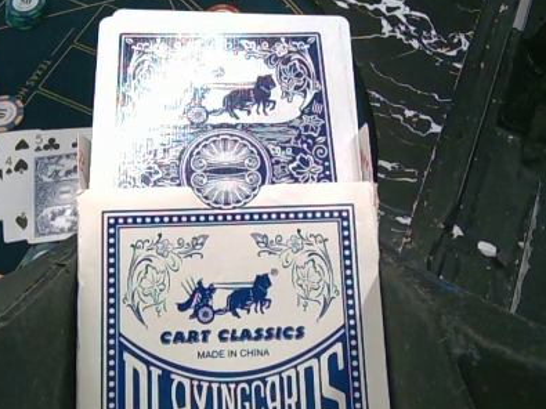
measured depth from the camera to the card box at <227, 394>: 11.1 centimetres.
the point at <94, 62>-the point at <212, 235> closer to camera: The point at <212, 235>.
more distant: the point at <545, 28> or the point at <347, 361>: The point at <545, 28>.
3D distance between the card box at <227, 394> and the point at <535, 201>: 47.1 centimetres.
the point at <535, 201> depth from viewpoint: 50.9 centimetres.
